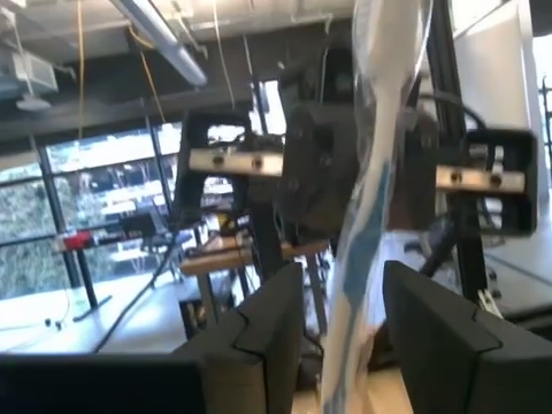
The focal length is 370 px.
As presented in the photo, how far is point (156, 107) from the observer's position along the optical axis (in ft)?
14.933

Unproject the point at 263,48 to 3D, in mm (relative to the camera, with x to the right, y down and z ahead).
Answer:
(-132, -1887, 4486)

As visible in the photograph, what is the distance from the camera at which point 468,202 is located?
187 millimetres

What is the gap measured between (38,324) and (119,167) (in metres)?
1.850

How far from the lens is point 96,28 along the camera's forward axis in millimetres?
4024

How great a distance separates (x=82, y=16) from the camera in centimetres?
380.8

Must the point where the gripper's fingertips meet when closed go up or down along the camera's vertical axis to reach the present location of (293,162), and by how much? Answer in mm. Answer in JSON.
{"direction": "up", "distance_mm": 41}

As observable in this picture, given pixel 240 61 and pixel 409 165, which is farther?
pixel 240 61

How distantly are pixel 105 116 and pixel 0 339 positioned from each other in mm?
2519

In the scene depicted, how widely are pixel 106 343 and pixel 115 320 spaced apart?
0.584 m

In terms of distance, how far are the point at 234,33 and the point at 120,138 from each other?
1.816 m

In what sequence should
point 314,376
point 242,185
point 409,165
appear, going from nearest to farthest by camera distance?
point 409,165
point 242,185
point 314,376

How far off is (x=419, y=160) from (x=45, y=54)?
16.780 ft

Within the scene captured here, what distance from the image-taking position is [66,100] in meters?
4.558

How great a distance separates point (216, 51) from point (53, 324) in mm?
3419

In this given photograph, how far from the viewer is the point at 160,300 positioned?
408.0cm

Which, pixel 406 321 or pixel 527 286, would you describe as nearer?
pixel 406 321

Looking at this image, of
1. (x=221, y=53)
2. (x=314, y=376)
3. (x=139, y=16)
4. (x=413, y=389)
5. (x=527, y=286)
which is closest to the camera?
(x=413, y=389)

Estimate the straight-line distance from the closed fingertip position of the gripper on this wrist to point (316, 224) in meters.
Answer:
0.063

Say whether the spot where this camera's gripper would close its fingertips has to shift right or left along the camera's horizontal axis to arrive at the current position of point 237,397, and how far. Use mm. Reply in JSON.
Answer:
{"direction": "left", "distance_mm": 26}

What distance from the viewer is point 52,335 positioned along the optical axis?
369.2cm

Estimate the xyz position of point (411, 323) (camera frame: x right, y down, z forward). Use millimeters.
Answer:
(31, 26, 81)

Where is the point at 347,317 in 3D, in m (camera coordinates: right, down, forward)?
(0.026, 0.039, 0.130)

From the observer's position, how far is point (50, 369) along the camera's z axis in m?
0.037

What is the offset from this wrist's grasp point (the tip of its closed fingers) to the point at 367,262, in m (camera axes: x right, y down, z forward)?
(0.010, -0.001, 0.015)

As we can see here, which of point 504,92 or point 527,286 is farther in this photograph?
point 504,92

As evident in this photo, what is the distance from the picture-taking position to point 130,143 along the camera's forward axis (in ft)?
15.003
